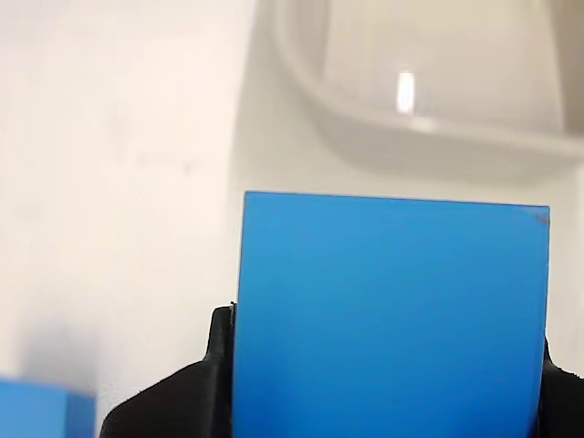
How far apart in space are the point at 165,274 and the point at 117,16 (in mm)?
165

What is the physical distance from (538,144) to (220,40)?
0.630 ft

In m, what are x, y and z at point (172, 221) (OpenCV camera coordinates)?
(-0.070, 0.000, 0.315)

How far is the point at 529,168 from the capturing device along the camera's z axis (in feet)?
1.087

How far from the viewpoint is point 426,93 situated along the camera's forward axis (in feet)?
1.121

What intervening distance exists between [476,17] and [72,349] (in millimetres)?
303

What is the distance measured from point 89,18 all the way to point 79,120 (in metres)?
0.074

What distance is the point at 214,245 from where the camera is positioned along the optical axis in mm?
313

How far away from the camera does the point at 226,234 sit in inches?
12.40

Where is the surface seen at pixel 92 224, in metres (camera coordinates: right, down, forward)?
(-0.113, 0.002, 0.313)

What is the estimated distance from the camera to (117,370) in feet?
0.965

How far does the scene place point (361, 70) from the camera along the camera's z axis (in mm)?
344

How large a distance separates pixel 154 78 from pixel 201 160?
5.9 centimetres

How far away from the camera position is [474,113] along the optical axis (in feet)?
1.114

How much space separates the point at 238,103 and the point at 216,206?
59 mm

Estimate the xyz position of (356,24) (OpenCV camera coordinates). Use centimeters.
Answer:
(2.8, -11.6, 35.3)

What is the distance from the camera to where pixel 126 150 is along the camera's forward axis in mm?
325

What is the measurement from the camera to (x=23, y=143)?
324 mm
